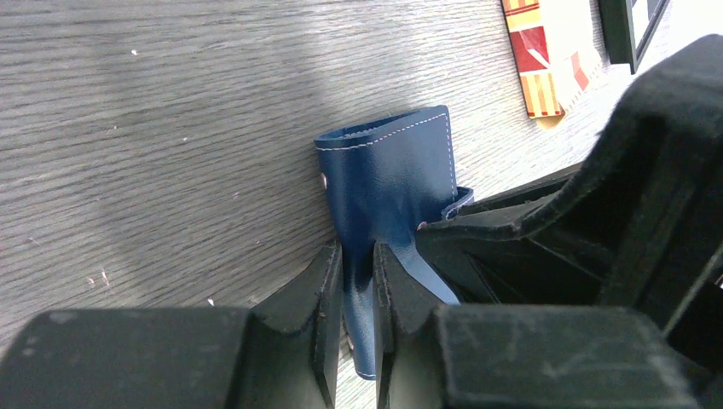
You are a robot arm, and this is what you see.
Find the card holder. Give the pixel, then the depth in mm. [388, 174], 139 millimetres
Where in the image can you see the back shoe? I don't see any back shoe in this image.
